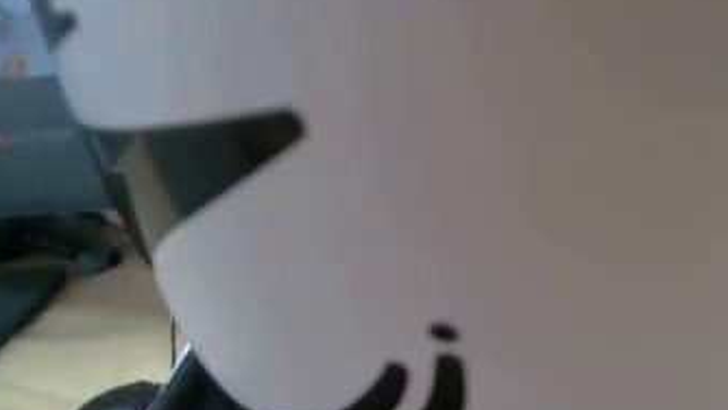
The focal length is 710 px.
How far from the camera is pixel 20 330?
602 mm

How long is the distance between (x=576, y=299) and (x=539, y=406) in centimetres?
1.0

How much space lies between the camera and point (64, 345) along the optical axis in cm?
57.2

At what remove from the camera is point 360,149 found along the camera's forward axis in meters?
0.045

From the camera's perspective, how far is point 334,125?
1.76 inches

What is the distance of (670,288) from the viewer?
0.045 meters

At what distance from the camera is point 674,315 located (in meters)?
0.047

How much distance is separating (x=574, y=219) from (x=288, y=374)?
27 millimetres

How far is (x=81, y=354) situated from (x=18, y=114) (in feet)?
0.604

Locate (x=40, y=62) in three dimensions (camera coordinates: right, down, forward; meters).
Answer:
(-0.234, -0.103, 0.554)

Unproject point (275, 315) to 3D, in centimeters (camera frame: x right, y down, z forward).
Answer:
(-0.6, 0.8, 5.4)

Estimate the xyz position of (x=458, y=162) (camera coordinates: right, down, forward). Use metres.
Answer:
(0.006, -0.003, 0.044)

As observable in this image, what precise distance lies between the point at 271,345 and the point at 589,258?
0.026 m

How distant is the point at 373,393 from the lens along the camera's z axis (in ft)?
0.179

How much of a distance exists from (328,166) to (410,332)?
0.53 inches

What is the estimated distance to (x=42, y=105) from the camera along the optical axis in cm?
55.6

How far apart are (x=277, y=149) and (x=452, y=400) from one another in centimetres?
2.3

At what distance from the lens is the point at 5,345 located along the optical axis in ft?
1.909
